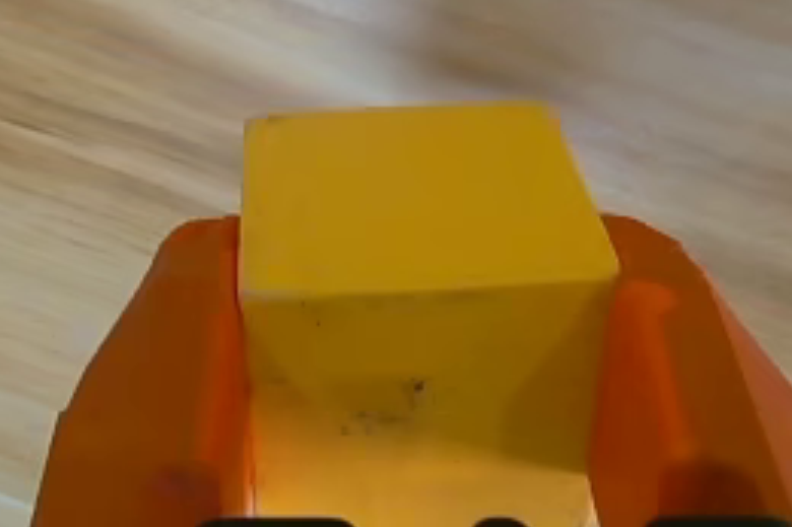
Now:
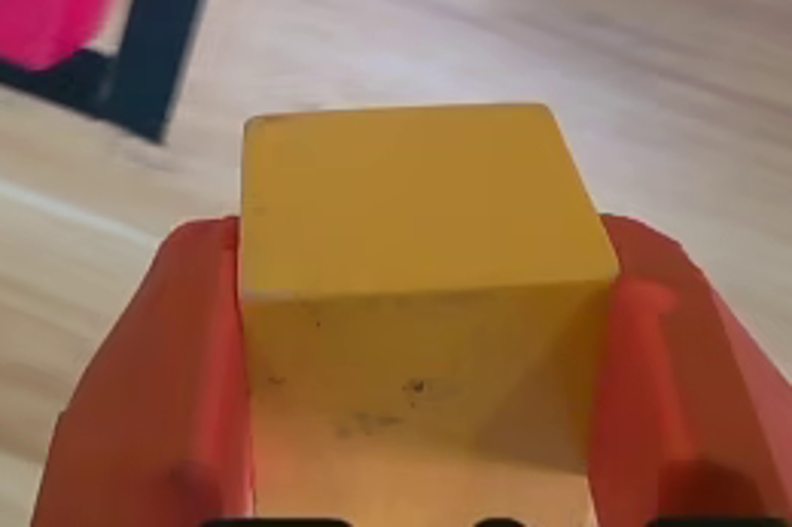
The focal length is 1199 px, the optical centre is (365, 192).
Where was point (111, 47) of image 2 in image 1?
out of view
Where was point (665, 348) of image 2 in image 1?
on the gripper
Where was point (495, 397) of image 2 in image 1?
moved
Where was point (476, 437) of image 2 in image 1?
moved
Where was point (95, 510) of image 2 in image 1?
on the gripper
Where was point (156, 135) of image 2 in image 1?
out of view
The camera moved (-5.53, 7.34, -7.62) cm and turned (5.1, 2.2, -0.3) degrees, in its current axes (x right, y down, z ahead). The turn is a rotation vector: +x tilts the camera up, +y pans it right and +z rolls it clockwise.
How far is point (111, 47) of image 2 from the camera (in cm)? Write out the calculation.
Same point in image 1: out of view, so can't triangulate
Depth by eye ≈ 32.7 cm
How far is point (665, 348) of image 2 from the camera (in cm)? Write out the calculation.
Same point in image 1: it moves with the camera, so can't triangulate
Depth by eye ≈ 11.4 cm
